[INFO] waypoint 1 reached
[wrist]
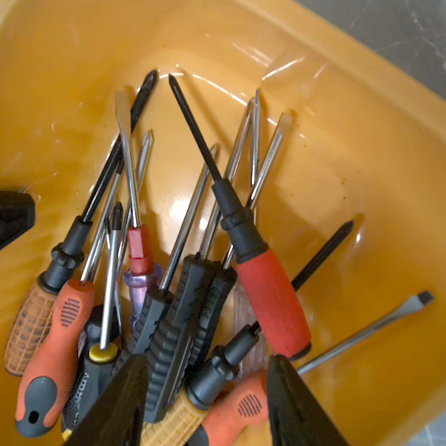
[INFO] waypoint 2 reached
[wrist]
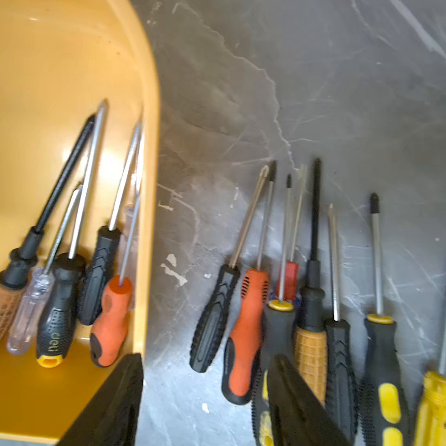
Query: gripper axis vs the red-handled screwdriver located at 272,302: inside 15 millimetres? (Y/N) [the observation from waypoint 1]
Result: N
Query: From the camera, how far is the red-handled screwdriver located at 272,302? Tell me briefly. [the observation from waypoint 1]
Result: Roughly 118 millimetres.
